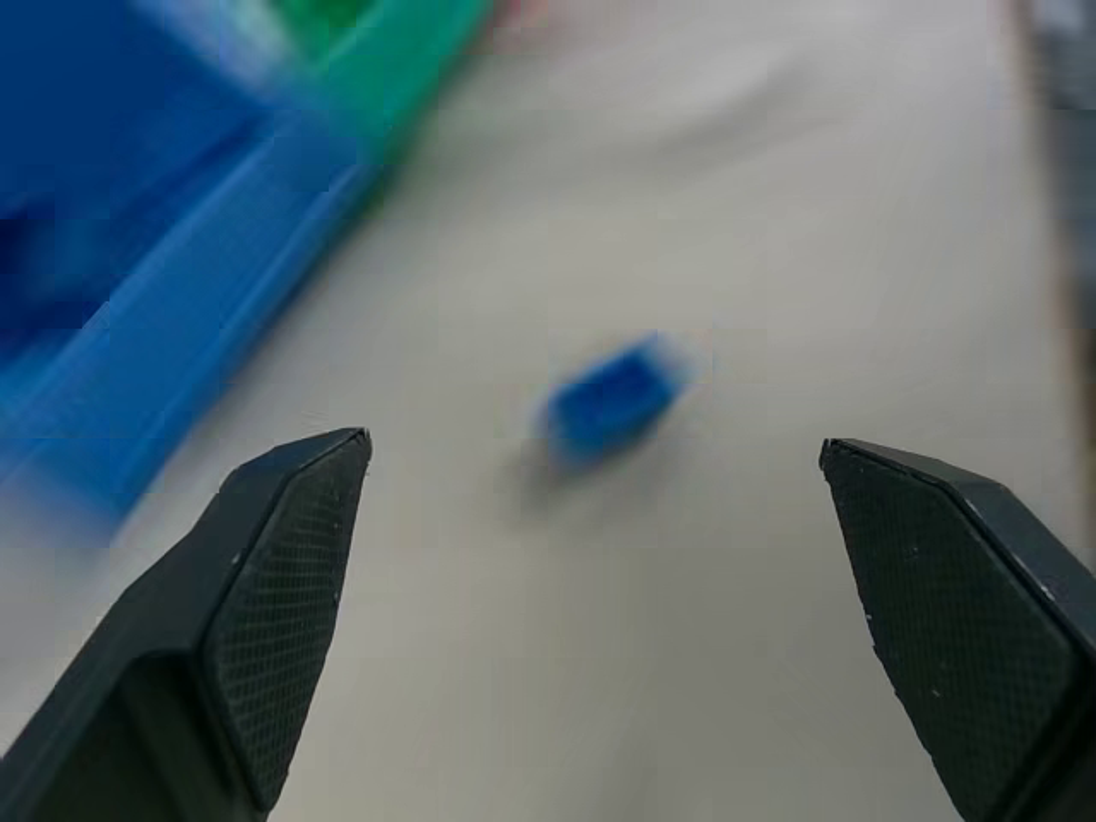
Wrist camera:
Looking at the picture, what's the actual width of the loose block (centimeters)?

Approx. 2.2 cm.

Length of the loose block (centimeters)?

Approx. 3.9 cm.

